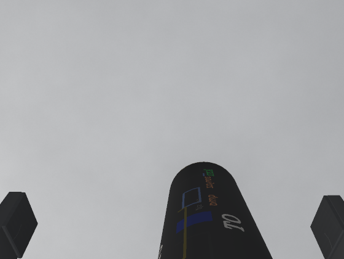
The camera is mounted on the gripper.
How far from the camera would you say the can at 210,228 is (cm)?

11.8cm.

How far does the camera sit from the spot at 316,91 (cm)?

21.0cm.

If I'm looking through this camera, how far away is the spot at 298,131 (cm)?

21.5cm.

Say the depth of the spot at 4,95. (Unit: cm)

22.3cm.

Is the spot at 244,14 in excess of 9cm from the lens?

Yes.

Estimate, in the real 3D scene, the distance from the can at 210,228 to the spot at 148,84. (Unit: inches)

5.0in.

